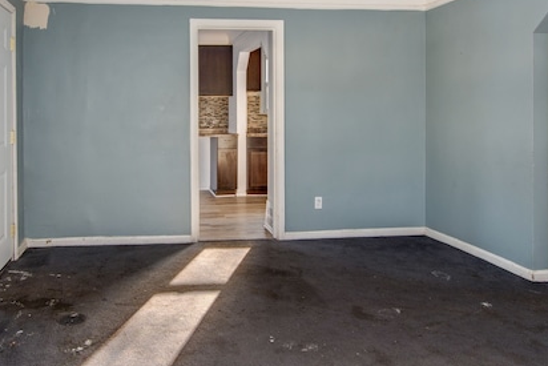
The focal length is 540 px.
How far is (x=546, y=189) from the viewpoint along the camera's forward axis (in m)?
3.79

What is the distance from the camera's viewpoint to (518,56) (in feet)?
12.5

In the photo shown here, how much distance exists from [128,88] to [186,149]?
2.41 ft

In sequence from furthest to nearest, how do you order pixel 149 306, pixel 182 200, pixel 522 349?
pixel 182 200 → pixel 149 306 → pixel 522 349

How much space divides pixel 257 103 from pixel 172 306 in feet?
17.1

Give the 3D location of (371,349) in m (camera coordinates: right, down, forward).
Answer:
(0.48, 0.81, 2.71)

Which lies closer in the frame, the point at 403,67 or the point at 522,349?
the point at 522,349

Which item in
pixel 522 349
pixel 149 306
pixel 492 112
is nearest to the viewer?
pixel 522 349

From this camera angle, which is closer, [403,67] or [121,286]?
[121,286]

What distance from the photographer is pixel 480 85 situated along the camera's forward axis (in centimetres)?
422

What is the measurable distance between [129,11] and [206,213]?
2606 mm

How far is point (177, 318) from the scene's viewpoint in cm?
311

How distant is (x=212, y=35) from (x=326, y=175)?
399 centimetres

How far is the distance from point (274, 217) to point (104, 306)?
2.05 m

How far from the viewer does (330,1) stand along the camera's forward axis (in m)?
4.80

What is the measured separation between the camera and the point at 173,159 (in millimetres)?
4810

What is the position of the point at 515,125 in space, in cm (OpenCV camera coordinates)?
(175, -42, 389)

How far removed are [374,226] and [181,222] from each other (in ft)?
5.85

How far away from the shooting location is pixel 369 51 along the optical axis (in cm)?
493

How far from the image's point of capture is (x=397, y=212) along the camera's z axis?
5112 millimetres

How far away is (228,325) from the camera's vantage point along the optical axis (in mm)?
3014

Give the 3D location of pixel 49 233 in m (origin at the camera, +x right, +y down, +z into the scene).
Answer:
(-1.93, 0.43, 4.71)

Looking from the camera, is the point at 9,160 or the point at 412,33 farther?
the point at 412,33
